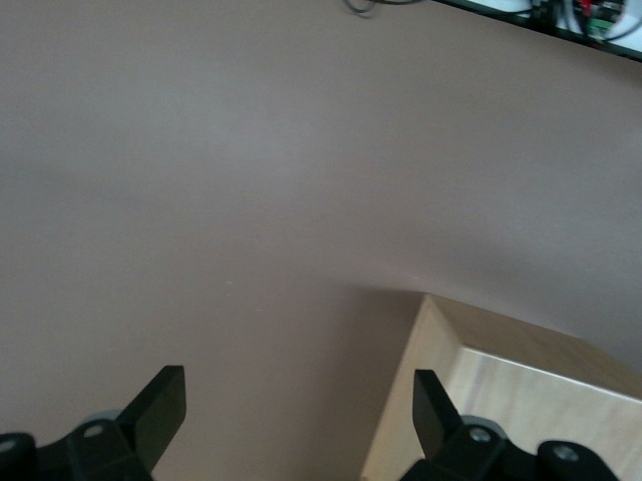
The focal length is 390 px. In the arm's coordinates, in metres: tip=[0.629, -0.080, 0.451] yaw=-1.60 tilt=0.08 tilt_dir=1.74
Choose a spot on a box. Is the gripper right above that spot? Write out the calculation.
Box: at (522, 402)
Spot straight below the gripper: (340, 253)
Error right in the image ≈ 0.200 m
Error up in the image ≈ -0.135 m
Image right, in the arm's axes = (cos(yaw), sin(yaw)) = (cos(-1.60), sin(-1.60)) = (-0.029, -1.000)
Image up, in the arm's axes = (-sin(yaw), cos(yaw)) = (1.000, -0.029)
Move = error right * image right + error up * image up = 0.200 * (-0.029, -1.000) + (-0.135) * (1.000, -0.029) = (-0.141, -0.196) m
New position = tip + move = (0.629, -0.080) + (-0.141, -0.196) = (0.488, -0.276) m
Distance to move = sqrt((-0.141)^2 + (-0.196)^2) = 0.241 m
Lined up (within 0.02 m)? 0.241 >= 0.02, so no
